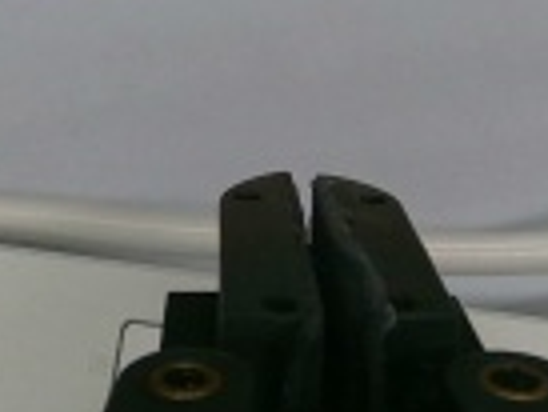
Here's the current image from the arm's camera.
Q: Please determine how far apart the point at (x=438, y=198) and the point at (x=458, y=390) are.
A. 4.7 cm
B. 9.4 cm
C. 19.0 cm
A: B
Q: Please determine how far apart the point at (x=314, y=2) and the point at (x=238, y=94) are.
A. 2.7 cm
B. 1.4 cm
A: A
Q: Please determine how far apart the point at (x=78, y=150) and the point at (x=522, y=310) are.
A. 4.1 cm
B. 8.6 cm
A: B
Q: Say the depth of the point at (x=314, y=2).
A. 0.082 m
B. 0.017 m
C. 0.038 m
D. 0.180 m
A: D
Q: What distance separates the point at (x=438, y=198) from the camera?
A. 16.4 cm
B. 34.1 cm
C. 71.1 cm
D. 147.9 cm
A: A
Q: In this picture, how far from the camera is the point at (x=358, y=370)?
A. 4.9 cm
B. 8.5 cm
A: B
